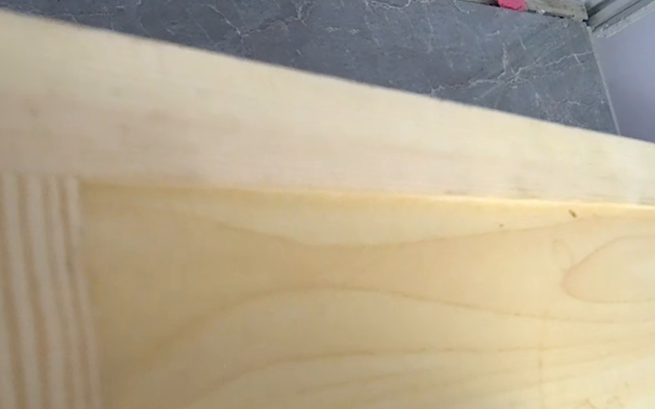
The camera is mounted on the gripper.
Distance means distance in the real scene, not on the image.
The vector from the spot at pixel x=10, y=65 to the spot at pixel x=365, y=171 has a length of 5 cm.
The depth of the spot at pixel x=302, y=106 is 9 cm.
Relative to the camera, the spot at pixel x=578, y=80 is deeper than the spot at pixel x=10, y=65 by 55 cm.
